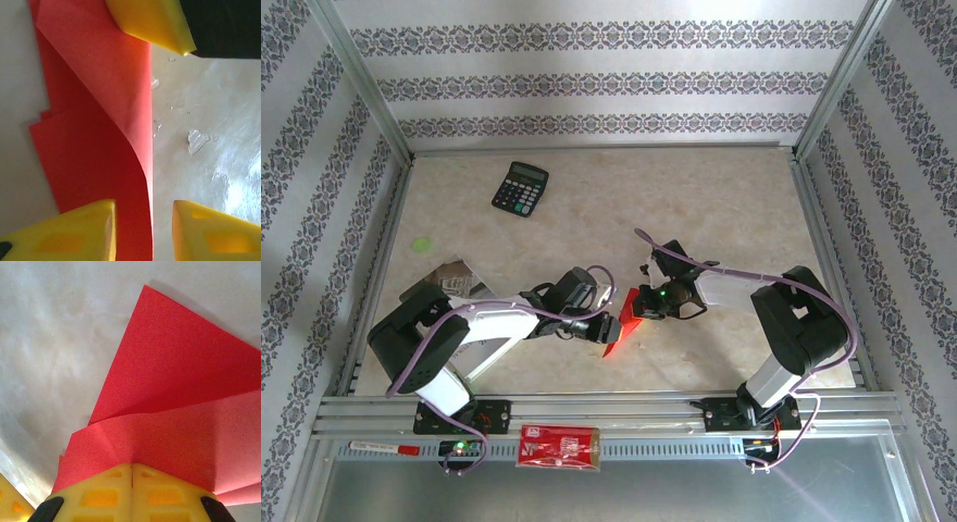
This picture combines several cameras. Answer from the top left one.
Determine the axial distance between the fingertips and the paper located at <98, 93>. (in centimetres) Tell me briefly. Roughly 3.0 cm.
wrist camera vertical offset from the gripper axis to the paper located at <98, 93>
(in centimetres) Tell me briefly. About 3.0 cm up.
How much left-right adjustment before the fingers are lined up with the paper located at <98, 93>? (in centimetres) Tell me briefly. For the paper located at <98, 93>: 1.8 cm left.
